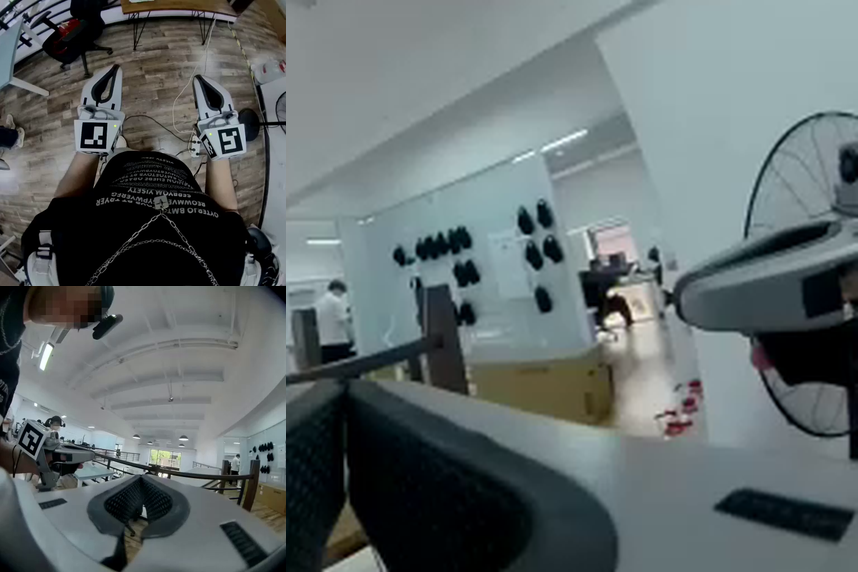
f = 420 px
<question>I wonder if the surface at (682, 10) is further away from the camera than the surface at (539, 236).</question>
<answer>no</answer>
<question>So how far away from us is the surface at (610, 410) in this picture?</question>
<answer>about 3.58m</answer>
<question>Depth reading at the surface at (499, 340)?</question>
<answer>about 4.41m</answer>
<question>Distance of the surface at (626, 32) from camera < 1m?</question>
<answer>no</answer>
<question>Could you estimate how far the surface at (472, 236) is from the camera?</question>
<answer>about 4.35m</answer>
<question>What's the distance to the surface at (544, 288) from the camera position?</question>
<answer>about 4.14m</answer>
<question>Report the point-to-point distance between the surface at (682, 10) and the surface at (499, 340).</question>
<answer>about 3.46m</answer>
